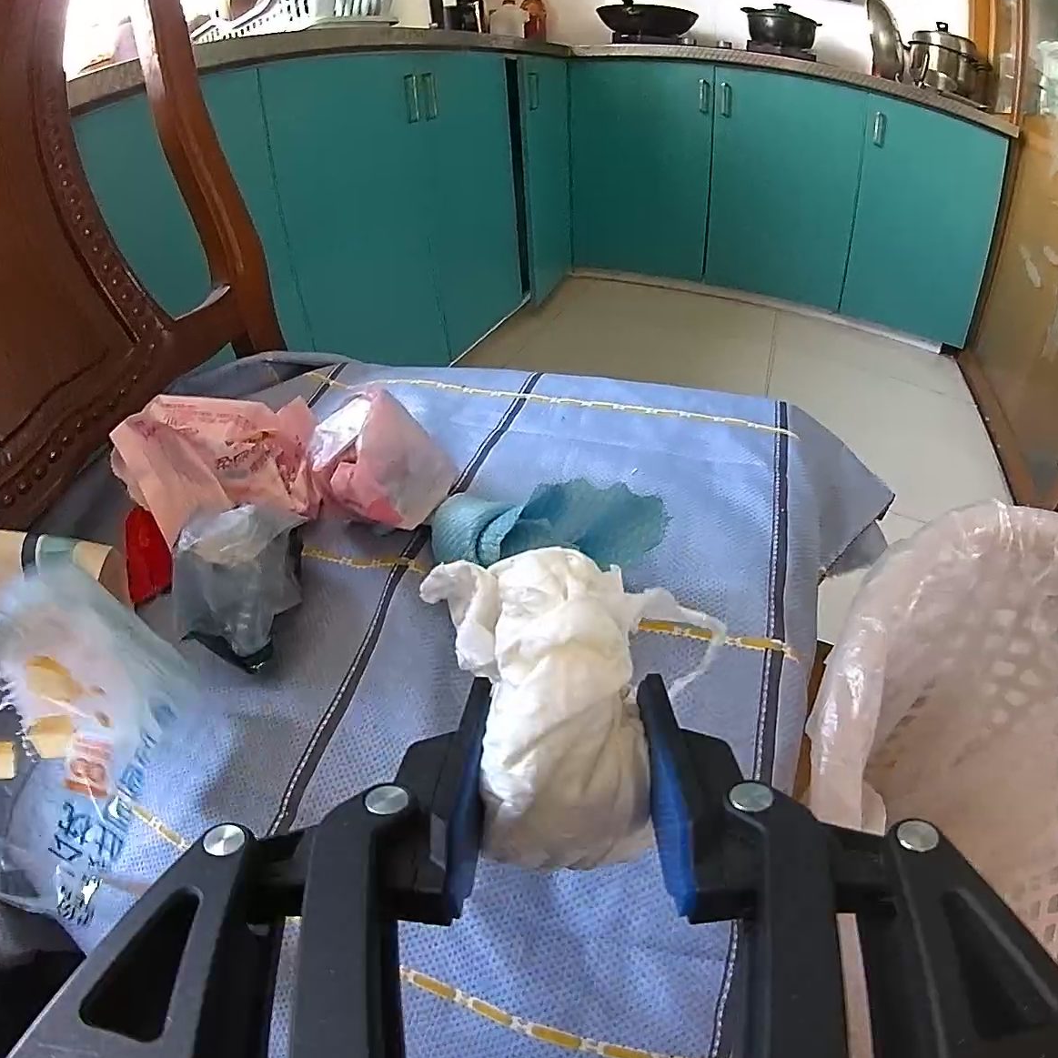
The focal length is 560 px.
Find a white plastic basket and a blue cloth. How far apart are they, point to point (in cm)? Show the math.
White plastic basket: at (1026, 690), depth ~ 23.0 cm
Blue cloth: at (612, 526), depth ~ 21.6 cm
Gap in the image plane ~ 25.5 cm
Depth gap = 23.0 - 21.6 = 1.4 cm
Straight-line distance = sqrt(gap in the image plane**2 + depth gap**2) = sqrt(25.5**2 + 1.4**2) = 25.5 cm
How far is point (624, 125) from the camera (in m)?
1.257
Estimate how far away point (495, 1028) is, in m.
0.118
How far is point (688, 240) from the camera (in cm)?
146.0
